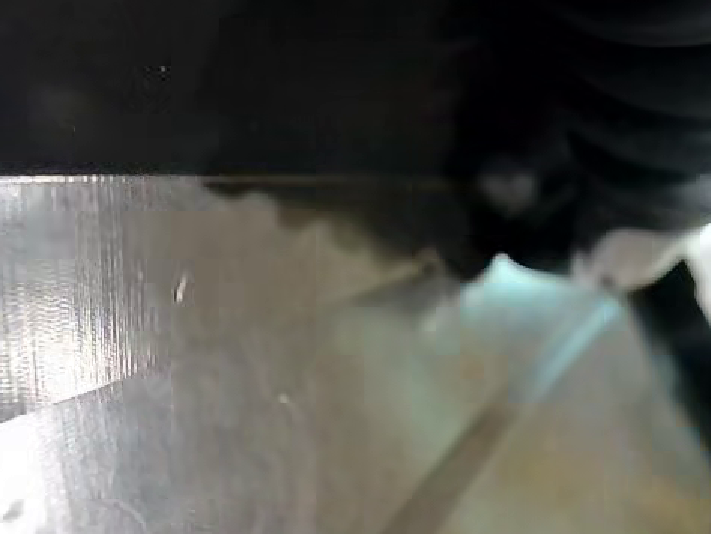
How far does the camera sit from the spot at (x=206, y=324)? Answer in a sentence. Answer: The camera is 7.7 cm from the spot at (x=206, y=324).
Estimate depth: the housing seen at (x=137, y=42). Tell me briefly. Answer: About 5.8 cm from the camera.
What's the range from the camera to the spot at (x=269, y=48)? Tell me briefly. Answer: Maybe 6.9 cm.
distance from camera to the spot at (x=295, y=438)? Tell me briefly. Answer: Roughly 8.6 cm.
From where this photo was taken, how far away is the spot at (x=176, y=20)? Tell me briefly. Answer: Estimated at 5.9 cm.
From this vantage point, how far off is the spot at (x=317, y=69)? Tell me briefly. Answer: Close to 7.7 cm.
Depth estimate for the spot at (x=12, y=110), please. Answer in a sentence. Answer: It's roughly 5.1 cm from the lens.
